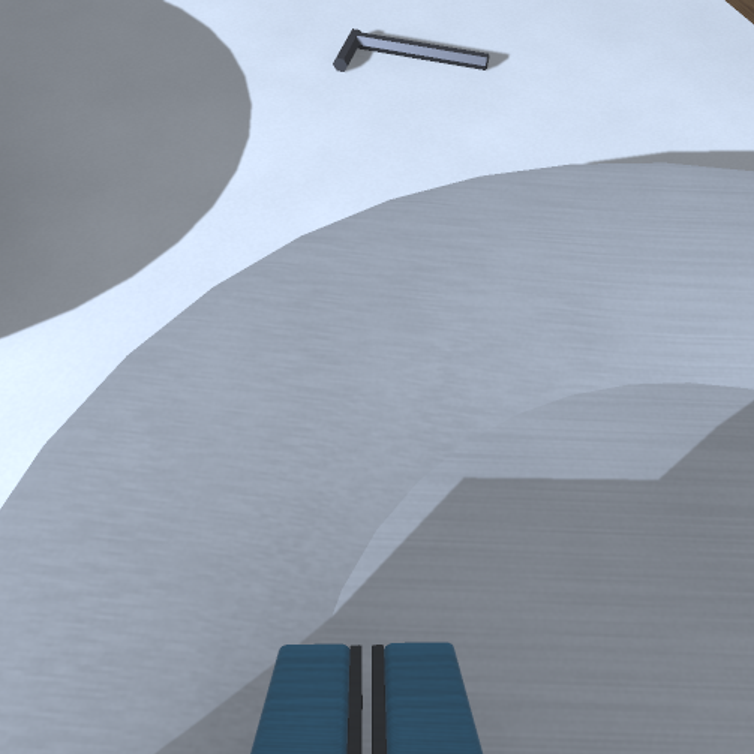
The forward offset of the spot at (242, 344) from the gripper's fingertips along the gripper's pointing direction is 2 inches.
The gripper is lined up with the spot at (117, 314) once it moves 2 inches to the left and 1 inch up.
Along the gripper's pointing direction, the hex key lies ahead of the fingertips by 6 inches.
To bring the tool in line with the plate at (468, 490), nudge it right.
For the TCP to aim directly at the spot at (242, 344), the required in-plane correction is 1 inch to the left and 1 inch up.
